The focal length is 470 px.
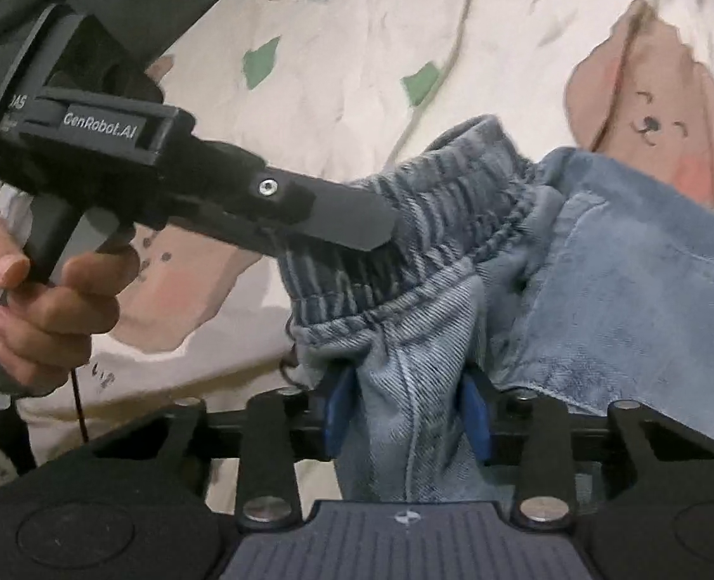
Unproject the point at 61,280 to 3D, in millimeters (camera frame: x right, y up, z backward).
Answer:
(-124, 2, -170)

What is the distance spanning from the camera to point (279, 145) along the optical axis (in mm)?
415

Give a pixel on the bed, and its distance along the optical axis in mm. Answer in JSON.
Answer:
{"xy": [510, 40], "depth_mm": 360}

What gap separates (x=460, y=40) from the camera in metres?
0.380

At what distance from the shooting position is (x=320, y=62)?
436 millimetres

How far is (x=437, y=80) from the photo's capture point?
0.374 m

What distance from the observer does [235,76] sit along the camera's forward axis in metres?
0.479

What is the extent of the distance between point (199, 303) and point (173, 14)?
0.472 metres

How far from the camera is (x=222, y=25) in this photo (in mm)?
554

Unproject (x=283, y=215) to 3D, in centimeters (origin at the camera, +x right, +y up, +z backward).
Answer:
(-2.3, 2.3, -14.4)

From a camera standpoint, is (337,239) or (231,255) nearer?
(337,239)

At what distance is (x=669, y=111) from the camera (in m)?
0.282

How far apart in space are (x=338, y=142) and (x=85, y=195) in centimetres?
26.1

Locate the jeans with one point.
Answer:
(637, 288)

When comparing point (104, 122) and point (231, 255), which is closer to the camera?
point (104, 122)

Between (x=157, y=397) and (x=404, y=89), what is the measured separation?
33.4cm

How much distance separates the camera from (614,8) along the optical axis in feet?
1.081

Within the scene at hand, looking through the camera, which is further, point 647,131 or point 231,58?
point 231,58
